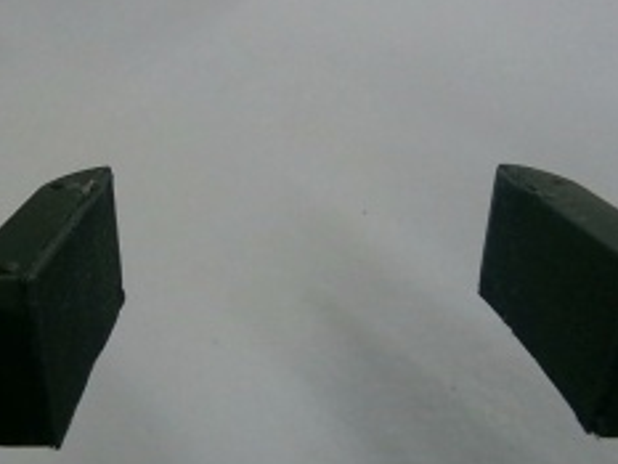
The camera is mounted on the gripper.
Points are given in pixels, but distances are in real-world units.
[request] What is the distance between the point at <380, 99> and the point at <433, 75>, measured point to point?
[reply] About 2.1 centimetres.
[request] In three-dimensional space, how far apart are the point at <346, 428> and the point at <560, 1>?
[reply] About 17.2 centimetres.
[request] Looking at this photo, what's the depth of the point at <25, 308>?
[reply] About 6.7 centimetres.
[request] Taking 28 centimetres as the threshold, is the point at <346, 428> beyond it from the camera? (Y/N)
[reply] N.
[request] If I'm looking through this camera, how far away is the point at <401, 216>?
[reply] About 17.9 centimetres.
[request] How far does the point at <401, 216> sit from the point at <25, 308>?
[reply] About 12.9 centimetres.
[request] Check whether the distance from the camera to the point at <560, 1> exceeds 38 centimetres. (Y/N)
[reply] N.
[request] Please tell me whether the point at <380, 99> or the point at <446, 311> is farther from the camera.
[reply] The point at <380, 99>.
